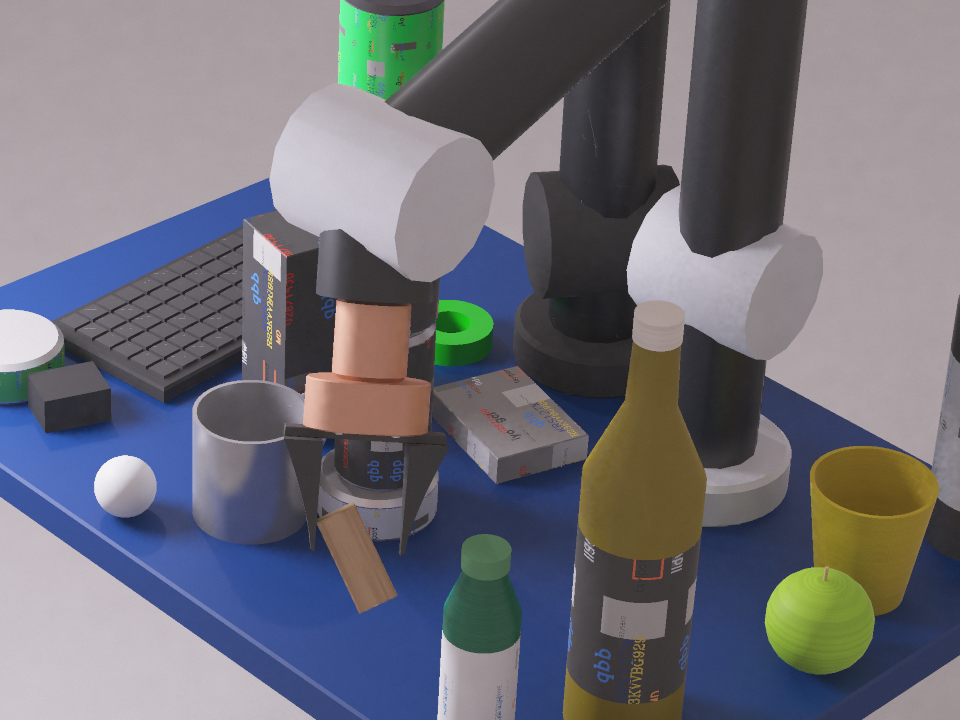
From the viewpoint of this photo, the mug at pixel [246, 462] is 2.04 m away.
Between the block at pixel [69, 397] and pixel [884, 433], the more distant from the lens is pixel [884, 433].
The segment joining the bottle at pixel [637, 542] and the mug at pixel [246, 462] has a length of 0.34 m.
Along the camera's viewing axis, the bottle at pixel [637, 542] is 1.82 m out.
Of pixel [320, 244] and pixel [439, 531], the one sitting further away is pixel [439, 531].
Pixel [97, 413] lies at roughly 2.19 m from the camera.
Measured from the camera, pixel [568, 99] is 2.18 m away.
